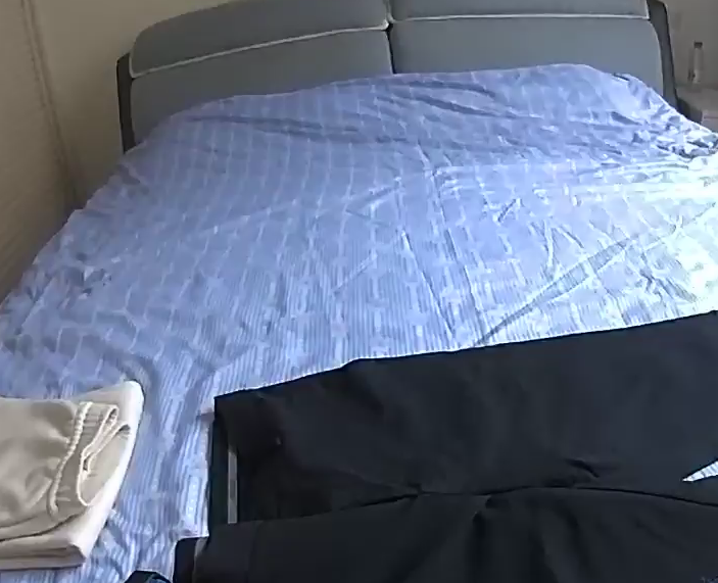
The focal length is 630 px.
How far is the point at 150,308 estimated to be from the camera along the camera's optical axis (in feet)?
3.051

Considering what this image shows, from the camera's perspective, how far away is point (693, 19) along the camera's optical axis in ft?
6.693

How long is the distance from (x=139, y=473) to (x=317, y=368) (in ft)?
0.792

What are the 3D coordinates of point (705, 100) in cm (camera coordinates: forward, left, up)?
(201.9, -124.6, 76.5)

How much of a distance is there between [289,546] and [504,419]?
25.8cm

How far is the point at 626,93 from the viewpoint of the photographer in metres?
1.640

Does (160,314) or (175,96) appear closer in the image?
(160,314)

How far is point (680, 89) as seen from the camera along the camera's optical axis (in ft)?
6.913

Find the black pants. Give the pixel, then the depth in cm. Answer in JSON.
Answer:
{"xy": [549, 543], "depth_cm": 47.3}

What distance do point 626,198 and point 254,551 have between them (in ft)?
2.980

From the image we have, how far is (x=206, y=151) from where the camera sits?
1.576 metres

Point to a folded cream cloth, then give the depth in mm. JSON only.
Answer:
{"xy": [18, 482], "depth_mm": 600}

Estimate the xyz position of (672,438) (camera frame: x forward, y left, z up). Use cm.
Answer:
(55.9, -31.2, -14.0)

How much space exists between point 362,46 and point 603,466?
1.671 m

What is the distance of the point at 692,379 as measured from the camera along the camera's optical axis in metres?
0.629

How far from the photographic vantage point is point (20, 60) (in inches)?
81.20

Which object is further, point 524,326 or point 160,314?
point 160,314

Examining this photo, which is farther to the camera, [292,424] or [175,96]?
[175,96]

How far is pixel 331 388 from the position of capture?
68.9 centimetres
